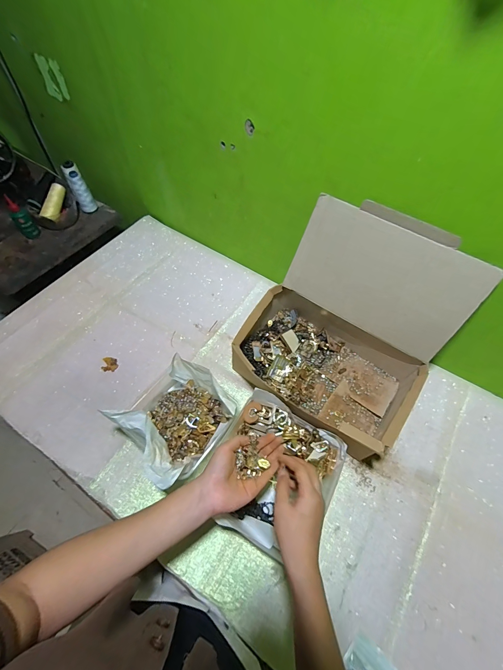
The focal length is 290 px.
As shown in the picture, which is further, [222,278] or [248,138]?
[222,278]

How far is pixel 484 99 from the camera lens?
1.067ft

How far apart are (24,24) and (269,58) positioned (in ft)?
1.979

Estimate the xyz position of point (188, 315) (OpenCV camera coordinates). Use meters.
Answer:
(-0.152, -0.047, 0.700)

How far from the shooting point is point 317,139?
1.500ft

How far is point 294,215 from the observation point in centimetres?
56.7

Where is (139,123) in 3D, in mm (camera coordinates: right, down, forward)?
(-250, -472, 647)

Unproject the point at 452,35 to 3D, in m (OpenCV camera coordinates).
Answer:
(0.213, -0.319, 0.309)

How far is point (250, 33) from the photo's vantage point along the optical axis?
409 mm

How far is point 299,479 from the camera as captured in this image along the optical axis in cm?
37.2

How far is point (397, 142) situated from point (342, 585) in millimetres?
662

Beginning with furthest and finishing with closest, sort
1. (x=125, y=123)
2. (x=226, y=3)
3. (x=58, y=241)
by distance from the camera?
(x=58, y=241), (x=125, y=123), (x=226, y=3)

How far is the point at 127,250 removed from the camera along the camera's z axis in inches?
31.03

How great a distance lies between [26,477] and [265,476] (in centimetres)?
118.0

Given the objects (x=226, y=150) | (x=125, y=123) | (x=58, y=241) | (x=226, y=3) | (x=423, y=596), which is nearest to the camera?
(x=226, y=3)

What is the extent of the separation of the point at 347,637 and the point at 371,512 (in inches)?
6.65

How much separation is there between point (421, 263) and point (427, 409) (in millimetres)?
302

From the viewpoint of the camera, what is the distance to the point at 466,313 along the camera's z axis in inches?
18.41

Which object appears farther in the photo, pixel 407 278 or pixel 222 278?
pixel 222 278

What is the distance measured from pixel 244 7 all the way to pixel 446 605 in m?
0.905

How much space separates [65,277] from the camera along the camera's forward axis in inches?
29.06

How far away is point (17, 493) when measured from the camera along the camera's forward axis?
1098 millimetres

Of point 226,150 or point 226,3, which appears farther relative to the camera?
point 226,150
